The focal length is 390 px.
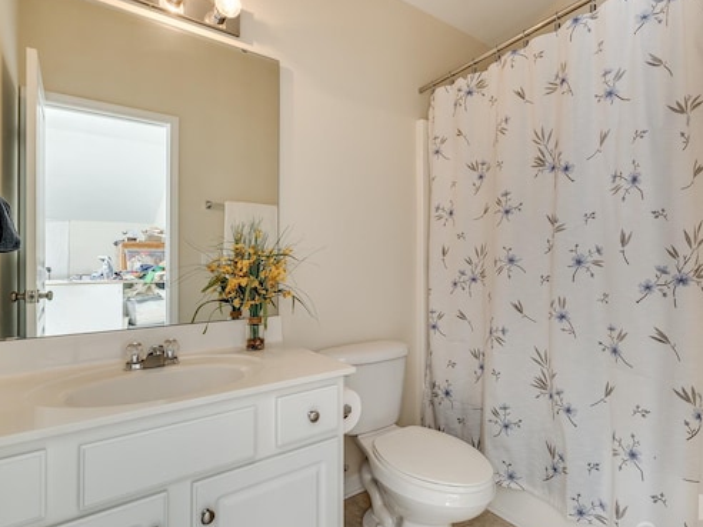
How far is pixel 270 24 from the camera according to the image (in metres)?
1.65

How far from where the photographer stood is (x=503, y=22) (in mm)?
2168

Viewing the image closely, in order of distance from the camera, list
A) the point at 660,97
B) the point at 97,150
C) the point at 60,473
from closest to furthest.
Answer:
the point at 60,473
the point at 660,97
the point at 97,150

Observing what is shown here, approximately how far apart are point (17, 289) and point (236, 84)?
1.00 metres

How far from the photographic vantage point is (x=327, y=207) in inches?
70.6

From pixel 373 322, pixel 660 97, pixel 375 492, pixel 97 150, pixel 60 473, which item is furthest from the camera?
pixel 373 322

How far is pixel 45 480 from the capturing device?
831 millimetres

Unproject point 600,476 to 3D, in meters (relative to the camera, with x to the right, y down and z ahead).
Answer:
(0.88, 0.75, 1.25)

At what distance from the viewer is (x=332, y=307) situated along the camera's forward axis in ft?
5.89

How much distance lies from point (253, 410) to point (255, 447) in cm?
10

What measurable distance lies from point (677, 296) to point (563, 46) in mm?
981

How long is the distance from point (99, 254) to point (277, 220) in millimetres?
617

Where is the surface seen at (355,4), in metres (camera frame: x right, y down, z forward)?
(0.03, -1.22, 1.87)

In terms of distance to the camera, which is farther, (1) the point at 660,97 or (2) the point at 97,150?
(2) the point at 97,150

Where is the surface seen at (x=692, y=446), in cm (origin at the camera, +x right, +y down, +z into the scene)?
(101, 54, 104)

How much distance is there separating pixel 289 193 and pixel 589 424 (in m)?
1.46

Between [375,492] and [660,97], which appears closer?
[660,97]

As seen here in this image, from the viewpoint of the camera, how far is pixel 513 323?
155 cm

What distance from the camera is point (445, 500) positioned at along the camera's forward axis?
48.1 inches

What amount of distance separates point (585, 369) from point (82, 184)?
1783 mm

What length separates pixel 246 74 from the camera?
160cm

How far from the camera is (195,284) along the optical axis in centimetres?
147

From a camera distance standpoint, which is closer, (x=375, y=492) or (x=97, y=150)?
(x=97, y=150)
